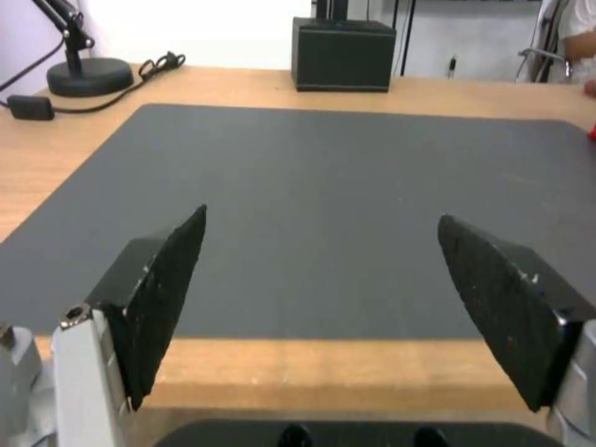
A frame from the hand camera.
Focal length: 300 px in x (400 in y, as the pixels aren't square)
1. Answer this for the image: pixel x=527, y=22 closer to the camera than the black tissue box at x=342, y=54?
Nope
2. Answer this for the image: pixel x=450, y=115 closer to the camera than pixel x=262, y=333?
Nope
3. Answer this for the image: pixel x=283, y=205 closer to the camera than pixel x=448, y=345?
Nope
